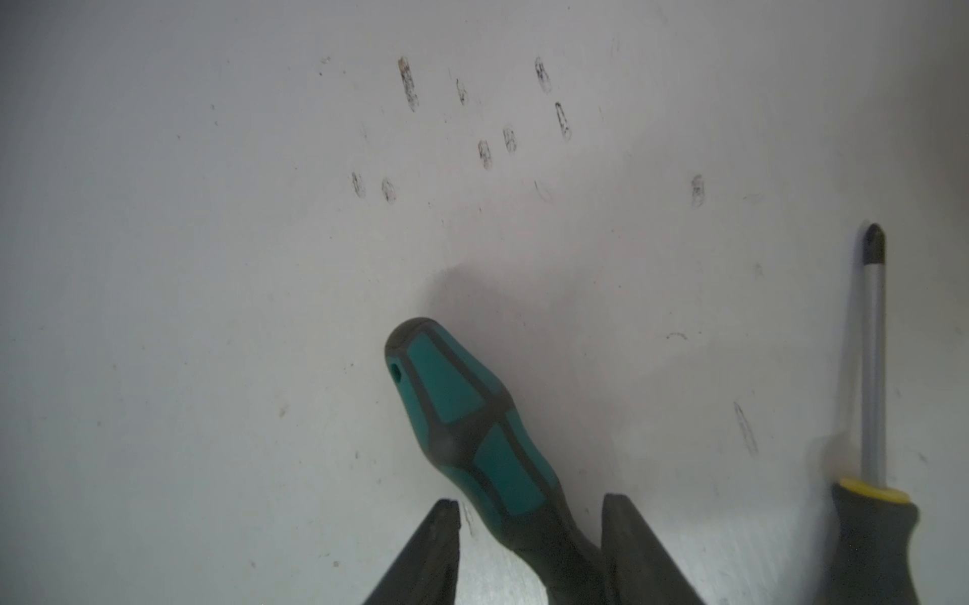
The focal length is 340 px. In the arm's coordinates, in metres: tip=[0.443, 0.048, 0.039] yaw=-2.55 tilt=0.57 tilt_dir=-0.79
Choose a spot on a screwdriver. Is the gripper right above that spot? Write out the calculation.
Screwdriver: pixel (466, 421)
Spot straight below the gripper: (523, 510)
Offset right in the image ≈ -0.015 m
Offset up in the image ≈ 0.023 m
Image right, in the arm's axes = (cos(yaw), sin(yaw)) = (cos(-2.55), sin(-2.55)) = (-0.830, -0.558)
Image up, in the arm's axes = (-sin(yaw), cos(yaw)) = (0.558, -0.830)
Move = offset right × image right + offset up × image up = -0.015 × (-0.830, -0.558) + 0.023 × (0.558, -0.830) = (0.025, -0.011) m
New position = tip + move = (0.443, 0.048) + (0.025, -0.011) = (0.468, 0.037) m
Length of the move = √(0.025² + (-0.011)²) = 0.027 m
Lined up (within 0.02 m)? 0.027 ≥ 0.02, so no
